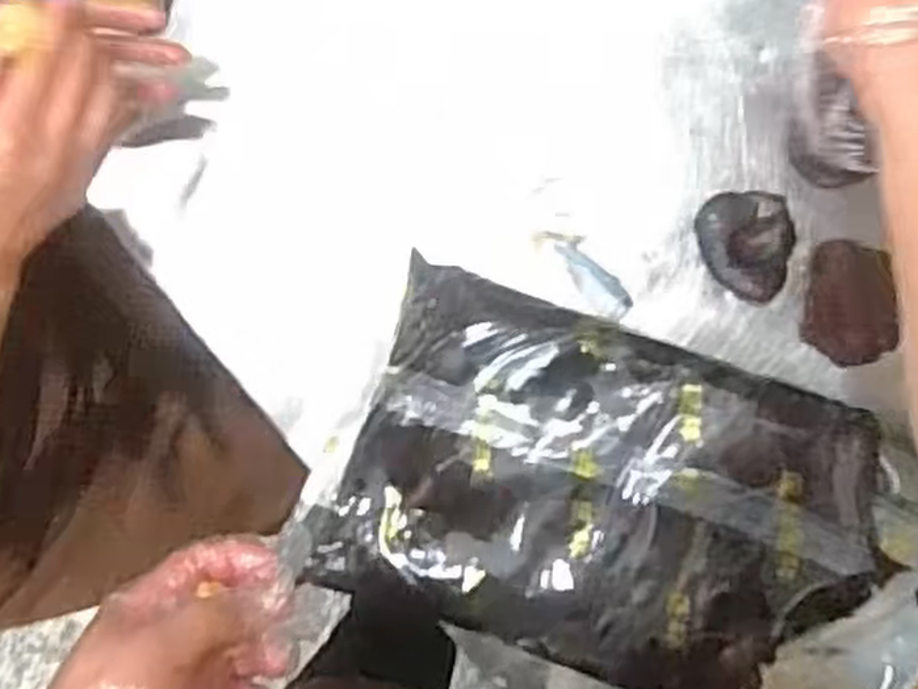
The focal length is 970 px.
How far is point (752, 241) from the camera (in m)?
0.59
